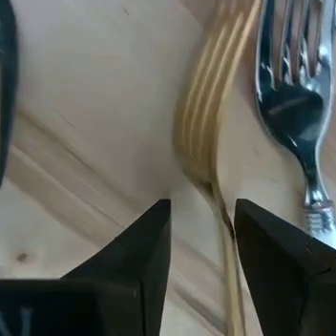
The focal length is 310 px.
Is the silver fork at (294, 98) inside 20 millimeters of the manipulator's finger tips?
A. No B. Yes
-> A
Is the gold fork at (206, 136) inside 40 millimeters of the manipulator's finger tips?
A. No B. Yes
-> B
